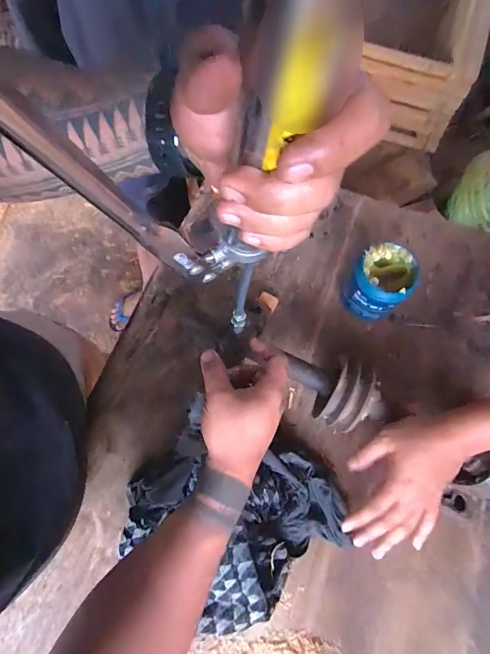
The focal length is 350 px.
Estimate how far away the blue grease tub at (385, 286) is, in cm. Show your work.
Edge pixels: (405, 248), (358, 318)
Actual size ≈ 13.0 cm
Apparent size = √((405 - 358)² + (318 - 248)²) = 84 px
Depth = focal length · actual size / apparent size = 350 · 13.0 / 84 = 54.2 cm
